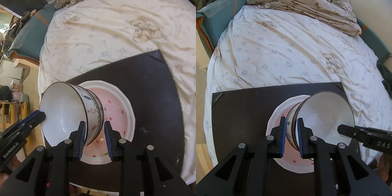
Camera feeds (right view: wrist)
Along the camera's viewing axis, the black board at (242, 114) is 22.1 centimeters out.
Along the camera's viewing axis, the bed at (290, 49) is 35.4 centimeters out.
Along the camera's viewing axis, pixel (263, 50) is 31.7 centimeters out.
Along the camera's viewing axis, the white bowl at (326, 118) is 16.6 centimeters out.
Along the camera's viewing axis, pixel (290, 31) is 39.7 centimeters out.
